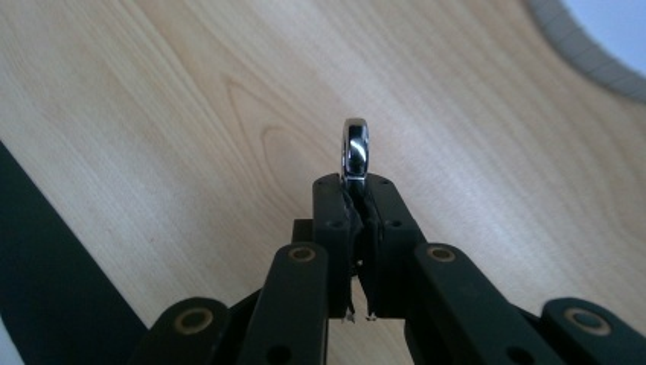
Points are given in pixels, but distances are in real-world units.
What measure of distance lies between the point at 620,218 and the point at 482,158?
7.0 cm

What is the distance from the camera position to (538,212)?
0.152 m

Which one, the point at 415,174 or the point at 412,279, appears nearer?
the point at 412,279

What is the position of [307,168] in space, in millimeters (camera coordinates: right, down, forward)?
(-7, -7, 153)

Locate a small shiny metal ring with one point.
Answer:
(354,149)

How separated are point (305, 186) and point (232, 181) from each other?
0.034 m

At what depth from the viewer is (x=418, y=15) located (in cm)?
15.7

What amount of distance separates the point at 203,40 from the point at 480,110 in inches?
5.31

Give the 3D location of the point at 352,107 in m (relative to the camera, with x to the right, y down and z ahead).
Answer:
(0.014, -0.035, 0.155)

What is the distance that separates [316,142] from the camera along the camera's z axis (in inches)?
6.05

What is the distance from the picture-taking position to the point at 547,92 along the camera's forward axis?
0.509 feet

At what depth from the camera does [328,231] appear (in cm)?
7.9

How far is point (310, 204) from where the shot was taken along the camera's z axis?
5.98 inches

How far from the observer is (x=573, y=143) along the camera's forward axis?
154 mm

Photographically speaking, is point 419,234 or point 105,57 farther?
point 105,57

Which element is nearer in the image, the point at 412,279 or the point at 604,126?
the point at 412,279

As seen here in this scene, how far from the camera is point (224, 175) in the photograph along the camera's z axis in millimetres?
153

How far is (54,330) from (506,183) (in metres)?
0.217
